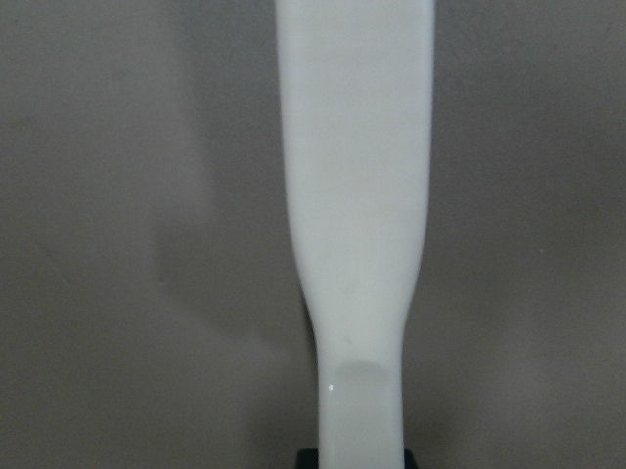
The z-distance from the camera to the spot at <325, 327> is one hundred twenty-one millimetres.
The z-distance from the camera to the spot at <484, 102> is one hundred eighty-two millimetres.
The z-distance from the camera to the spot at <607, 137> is one hundred eighty-two millimetres.
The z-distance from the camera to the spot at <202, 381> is two hundred ten millimetres.
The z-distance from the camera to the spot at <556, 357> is two hundred millimetres.
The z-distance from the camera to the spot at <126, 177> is one hundred ninety-five millimetres.
